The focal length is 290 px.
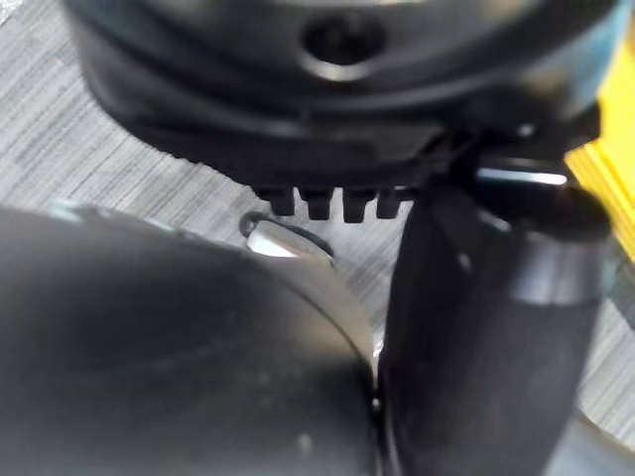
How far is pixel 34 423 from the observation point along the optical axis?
30 mm

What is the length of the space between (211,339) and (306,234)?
56.0 cm

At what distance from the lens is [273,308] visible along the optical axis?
0.075m

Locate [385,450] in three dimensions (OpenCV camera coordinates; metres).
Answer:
(0.012, 0.043, 0.065)

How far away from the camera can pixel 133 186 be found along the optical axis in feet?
1.813

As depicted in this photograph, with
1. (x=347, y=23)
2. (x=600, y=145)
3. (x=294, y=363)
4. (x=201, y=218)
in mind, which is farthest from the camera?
(x=201, y=218)

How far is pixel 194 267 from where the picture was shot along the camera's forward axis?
0.229ft

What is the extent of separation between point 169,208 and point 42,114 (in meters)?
0.263

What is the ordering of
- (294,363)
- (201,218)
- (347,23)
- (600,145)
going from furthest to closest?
(201,218) > (600,145) > (294,363) > (347,23)

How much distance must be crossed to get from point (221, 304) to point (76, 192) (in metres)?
0.663

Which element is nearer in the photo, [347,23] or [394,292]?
[347,23]

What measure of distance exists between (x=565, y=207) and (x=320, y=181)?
4.4cm

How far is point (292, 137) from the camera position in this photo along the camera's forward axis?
0.050 metres

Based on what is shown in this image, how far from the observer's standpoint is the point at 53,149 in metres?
0.525

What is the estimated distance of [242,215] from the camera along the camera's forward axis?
0.587 metres

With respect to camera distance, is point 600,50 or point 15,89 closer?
point 600,50

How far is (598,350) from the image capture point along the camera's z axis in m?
0.818

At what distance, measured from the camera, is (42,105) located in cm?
51.1

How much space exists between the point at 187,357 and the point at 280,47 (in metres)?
0.050

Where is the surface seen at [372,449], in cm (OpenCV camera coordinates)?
(0.9, 4.3, 6.6)

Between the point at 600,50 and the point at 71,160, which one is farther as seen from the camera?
the point at 71,160

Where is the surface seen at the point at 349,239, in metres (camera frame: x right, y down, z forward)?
(0.040, -0.032, 0.630)

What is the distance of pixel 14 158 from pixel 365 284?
0.698m
